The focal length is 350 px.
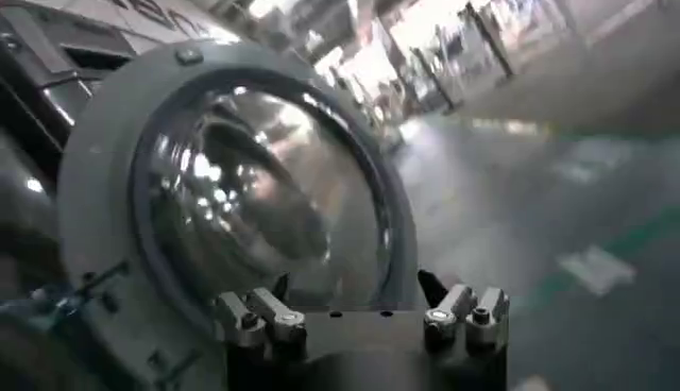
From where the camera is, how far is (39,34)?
51.8 centimetres

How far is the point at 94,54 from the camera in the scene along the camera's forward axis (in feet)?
1.921
